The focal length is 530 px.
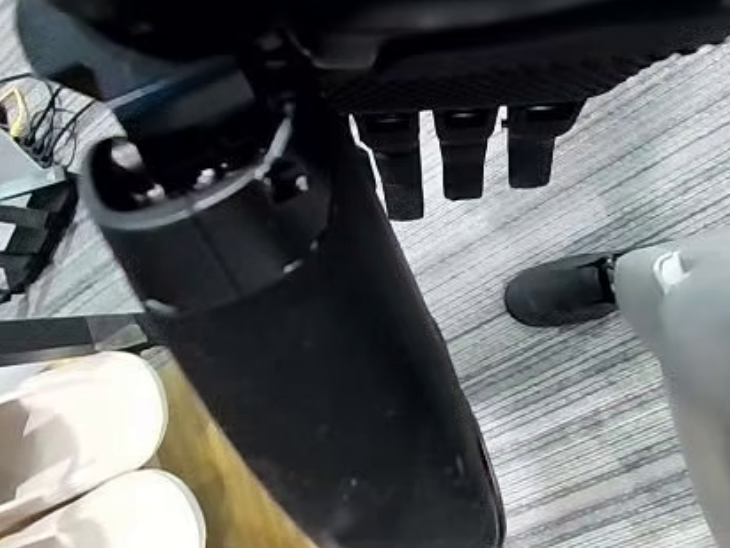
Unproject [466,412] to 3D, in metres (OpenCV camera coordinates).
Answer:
(0.018, 0.025, 0.096)

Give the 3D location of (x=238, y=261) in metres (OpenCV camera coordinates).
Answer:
(-0.015, -0.002, 0.063)

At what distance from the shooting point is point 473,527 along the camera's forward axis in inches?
3.85

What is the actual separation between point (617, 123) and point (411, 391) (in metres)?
0.564

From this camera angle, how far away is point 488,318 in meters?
0.607

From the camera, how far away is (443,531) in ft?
0.309

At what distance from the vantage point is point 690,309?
0.193 metres

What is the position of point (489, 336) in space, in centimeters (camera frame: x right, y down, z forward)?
(14.3, 6.9, 60.6)

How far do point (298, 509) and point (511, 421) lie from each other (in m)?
0.550

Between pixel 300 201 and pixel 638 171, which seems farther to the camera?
pixel 638 171

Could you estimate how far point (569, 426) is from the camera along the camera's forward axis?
572mm

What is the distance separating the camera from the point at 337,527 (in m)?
0.091

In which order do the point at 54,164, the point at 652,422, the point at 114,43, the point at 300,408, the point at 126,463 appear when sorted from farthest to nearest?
the point at 54,164 → the point at 652,422 → the point at 126,463 → the point at 300,408 → the point at 114,43

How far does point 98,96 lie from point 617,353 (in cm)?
57.9

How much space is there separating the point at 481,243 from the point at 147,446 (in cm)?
39.4

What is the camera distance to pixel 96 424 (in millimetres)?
383

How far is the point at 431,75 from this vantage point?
6.2 centimetres

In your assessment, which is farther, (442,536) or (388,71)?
(442,536)

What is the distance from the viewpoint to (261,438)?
82 millimetres

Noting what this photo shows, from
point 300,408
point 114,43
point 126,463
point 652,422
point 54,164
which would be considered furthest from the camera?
point 54,164

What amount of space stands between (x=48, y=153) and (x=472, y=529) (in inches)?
37.83

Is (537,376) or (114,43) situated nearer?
(114,43)

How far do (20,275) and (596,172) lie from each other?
2.770 ft
